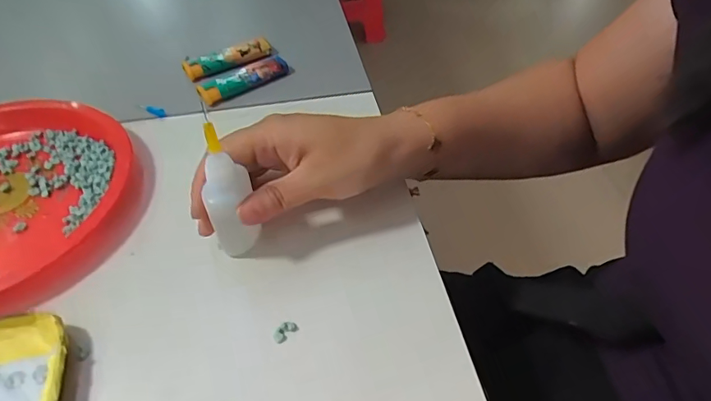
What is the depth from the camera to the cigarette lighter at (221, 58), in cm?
41.6
